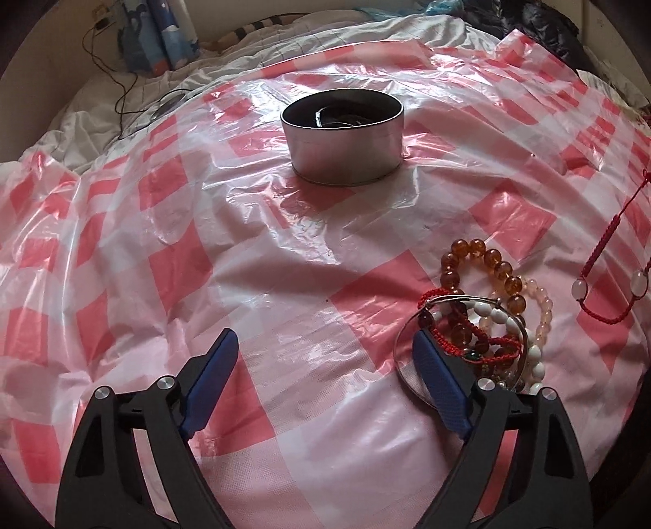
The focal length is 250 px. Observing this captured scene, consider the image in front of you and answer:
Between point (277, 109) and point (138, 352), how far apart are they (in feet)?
0.992

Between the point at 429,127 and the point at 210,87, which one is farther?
the point at 210,87

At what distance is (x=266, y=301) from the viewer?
0.140 meters

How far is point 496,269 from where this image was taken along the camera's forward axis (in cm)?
12.2

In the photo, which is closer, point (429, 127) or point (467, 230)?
point (467, 230)

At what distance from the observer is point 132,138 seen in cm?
36.6

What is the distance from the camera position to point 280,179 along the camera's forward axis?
0.190m

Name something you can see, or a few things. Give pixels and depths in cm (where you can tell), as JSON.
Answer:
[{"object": "round metal tin", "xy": [343, 138], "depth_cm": 14.9}, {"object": "pink checked plastic sheet", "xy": [244, 261], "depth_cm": 15.4}, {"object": "red cord", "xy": [602, 244]}]

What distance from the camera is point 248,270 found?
5.90 inches

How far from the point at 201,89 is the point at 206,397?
612 millimetres

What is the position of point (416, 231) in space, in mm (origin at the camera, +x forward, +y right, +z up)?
(147, 58, 21)

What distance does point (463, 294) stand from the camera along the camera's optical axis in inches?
4.92

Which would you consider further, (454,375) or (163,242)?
(163,242)

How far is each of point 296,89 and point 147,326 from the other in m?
0.344

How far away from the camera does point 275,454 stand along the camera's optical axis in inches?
3.30

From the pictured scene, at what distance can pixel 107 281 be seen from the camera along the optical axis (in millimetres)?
160

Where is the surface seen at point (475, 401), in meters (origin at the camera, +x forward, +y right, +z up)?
(0.062, 0.049, -0.044)

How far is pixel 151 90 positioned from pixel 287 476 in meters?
0.844
